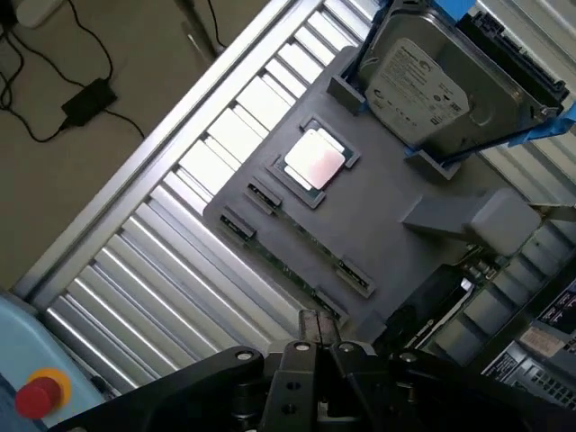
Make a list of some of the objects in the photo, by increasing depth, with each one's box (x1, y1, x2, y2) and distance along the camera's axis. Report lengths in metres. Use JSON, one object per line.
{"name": "black plastic part", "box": [456, 12, 570, 112], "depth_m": 0.173}
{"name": "gray plastic block", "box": [403, 188, 541, 256], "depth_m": 0.185}
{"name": "silver CPU processor", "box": [356, 1, 567, 155], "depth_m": 0.209}
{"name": "black plastic part", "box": [374, 265, 466, 356], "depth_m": 0.263}
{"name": "red emergency stop button", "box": [15, 377, 62, 419], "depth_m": 0.274}
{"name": "gray plastic block", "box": [327, 74, 365, 114], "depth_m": 0.290}
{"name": "gray plastic block", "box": [406, 150, 461, 184], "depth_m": 0.293}
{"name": "gray plastic block", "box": [203, 49, 505, 342], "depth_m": 0.323}
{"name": "black plastic part", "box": [90, 375, 110, 394], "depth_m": 0.324}
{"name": "gray plastic block", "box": [492, 270, 531, 307], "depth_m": 0.333}
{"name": "gray plastic block", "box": [464, 291, 513, 336], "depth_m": 0.334}
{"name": "gray plastic block", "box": [436, 320, 483, 365], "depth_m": 0.335}
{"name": "black plastic part", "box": [61, 78, 117, 127], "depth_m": 1.152}

